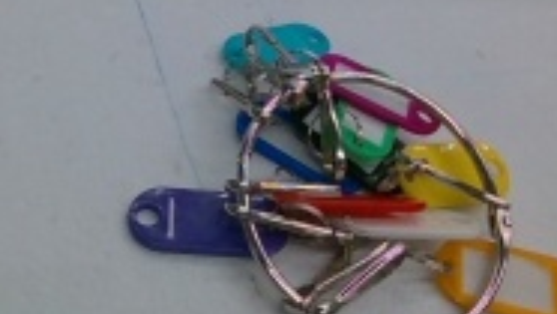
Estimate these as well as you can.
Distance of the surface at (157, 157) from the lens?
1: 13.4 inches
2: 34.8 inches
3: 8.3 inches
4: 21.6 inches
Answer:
3
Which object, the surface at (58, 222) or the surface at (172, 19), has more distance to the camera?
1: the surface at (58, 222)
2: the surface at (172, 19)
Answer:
2
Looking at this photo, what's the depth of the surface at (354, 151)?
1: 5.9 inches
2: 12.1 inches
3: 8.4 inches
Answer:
3
